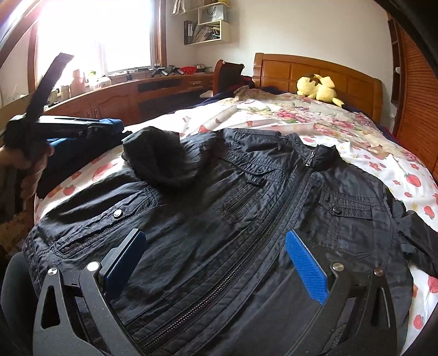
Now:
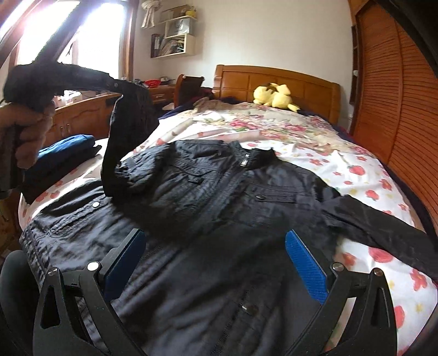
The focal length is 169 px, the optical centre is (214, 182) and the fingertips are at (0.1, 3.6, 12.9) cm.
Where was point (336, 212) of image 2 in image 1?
[410, 235]
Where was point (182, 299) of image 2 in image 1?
out of view
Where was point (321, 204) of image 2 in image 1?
[397, 223]
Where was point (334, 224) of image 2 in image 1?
[409, 249]
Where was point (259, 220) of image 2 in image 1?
[342, 245]
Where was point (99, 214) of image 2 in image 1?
[122, 229]
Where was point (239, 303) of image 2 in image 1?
out of view
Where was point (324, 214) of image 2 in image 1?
[400, 236]
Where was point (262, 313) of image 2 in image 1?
out of view
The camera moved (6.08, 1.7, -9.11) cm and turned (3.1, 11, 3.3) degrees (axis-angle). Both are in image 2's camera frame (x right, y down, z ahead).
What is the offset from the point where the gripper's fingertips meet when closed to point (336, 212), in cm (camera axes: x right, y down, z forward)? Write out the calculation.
Match in image 1: (410, 235)
Lens distortion: too large to triangulate
Depth ≈ 26.0 cm
Right of the camera ≈ 23.4 cm
Down from the camera ≈ 5.8 cm
From the fingertips = (right, down, depth) - fingertips = (23.4, 5.8, 26.0) - (0.1, 3.6, 12.9) = (23.3, 2.2, 13.1) cm
Would the fingertips close on that exact spot? no
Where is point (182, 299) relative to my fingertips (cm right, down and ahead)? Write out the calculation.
Match in image 1: out of view, so can't triangulate
Depth ≈ 14.4 cm
Right of the camera ≈ -3.4 cm
Down from the camera ≈ 12.3 cm
From the fingertips = (right, down, depth) - fingertips = (-3.4, 12.3, 14.4) - (0.1, 3.6, 12.9) = (-3.5, 8.7, 1.5) cm
Would the fingertips close on that exact spot? no
